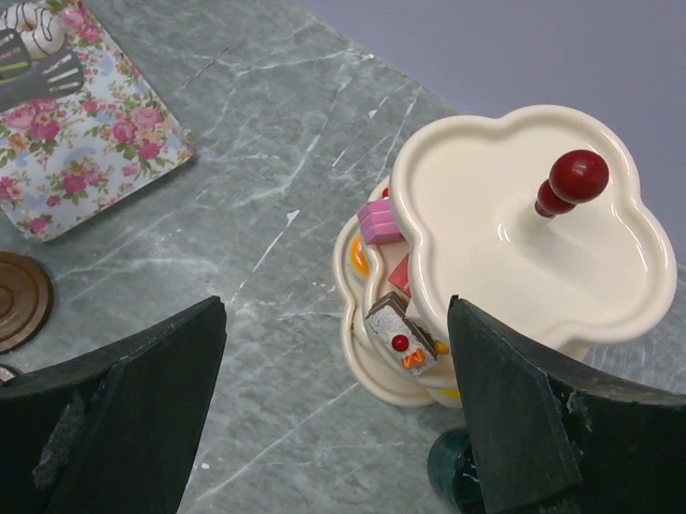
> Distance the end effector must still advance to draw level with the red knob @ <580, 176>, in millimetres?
Around 96 millimetres forward.
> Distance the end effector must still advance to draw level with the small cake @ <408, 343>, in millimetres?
Around 79 millimetres forward.
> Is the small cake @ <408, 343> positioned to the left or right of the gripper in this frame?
Right!
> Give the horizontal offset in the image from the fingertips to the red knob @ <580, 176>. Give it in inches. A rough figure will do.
Roughly 5 inches right.
